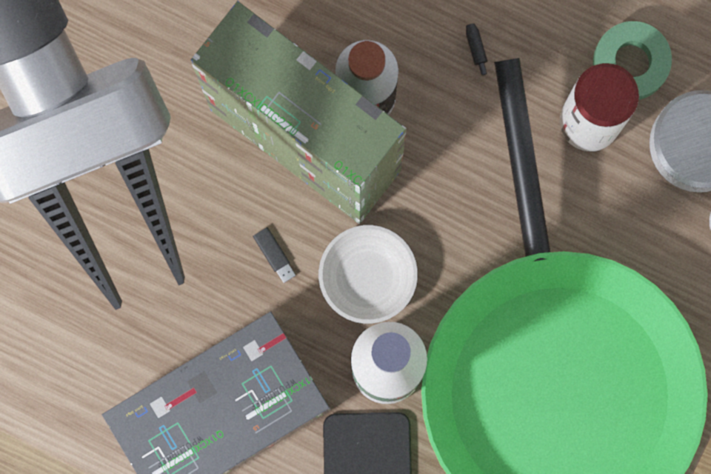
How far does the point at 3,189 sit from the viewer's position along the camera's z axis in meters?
1.501

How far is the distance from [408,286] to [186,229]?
200mm

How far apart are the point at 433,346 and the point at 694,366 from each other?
0.221m

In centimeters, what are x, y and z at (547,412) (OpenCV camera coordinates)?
(16.5, 15.1, 183.6)

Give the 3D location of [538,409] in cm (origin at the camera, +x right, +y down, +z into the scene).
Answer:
(15.7, 14.8, 183.6)

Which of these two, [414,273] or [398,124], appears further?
[414,273]

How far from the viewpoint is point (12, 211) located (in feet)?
6.106

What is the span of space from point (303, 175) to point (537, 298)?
0.229m

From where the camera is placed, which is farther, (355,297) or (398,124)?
(355,297)

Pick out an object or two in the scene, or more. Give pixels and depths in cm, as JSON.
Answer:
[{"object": "plug", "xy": [274, 254], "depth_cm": 184.9}]

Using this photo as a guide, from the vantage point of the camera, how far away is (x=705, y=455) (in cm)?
252.7

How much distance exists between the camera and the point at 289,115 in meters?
1.644

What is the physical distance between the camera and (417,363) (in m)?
1.685

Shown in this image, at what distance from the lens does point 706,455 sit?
2527 millimetres

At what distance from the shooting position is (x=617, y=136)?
6.127ft

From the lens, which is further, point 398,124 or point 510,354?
point 510,354

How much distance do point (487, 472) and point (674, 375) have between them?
18.0 centimetres

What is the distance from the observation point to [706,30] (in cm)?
187.8
